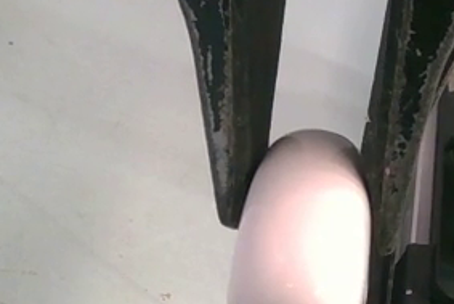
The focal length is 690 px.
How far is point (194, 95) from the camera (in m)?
0.367
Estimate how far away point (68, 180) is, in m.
0.305
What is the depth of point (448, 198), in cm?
36.6
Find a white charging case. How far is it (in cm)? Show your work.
Location: (300, 258)
Edges: (231, 272), (368, 285)
Size in the image = √((368 - 231)² + (285 - 272)²) = 138 px
Physical size ≈ 2.2 cm
Distance = focal length × physical size / size in the image = 690 × 2.2 / 138 = 11.0 cm
